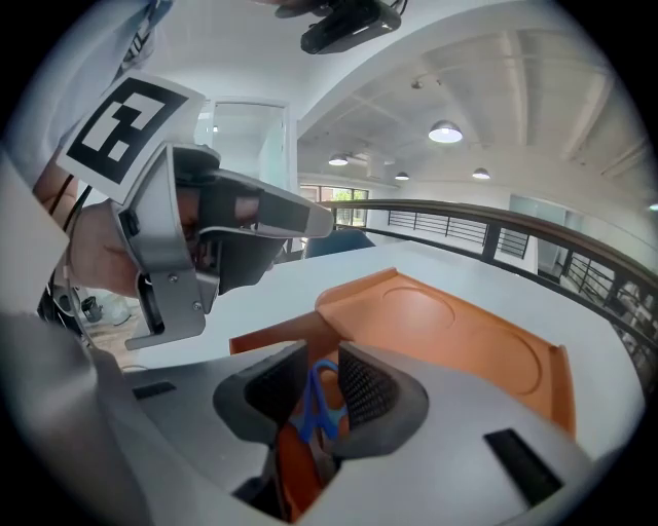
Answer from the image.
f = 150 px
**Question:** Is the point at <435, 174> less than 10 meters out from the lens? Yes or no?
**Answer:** yes

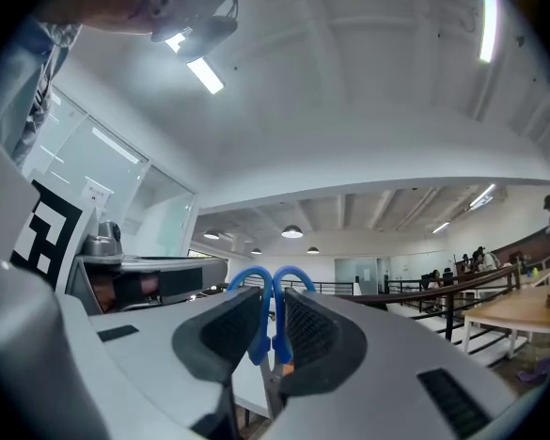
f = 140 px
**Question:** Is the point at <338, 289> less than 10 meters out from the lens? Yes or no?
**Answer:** yes

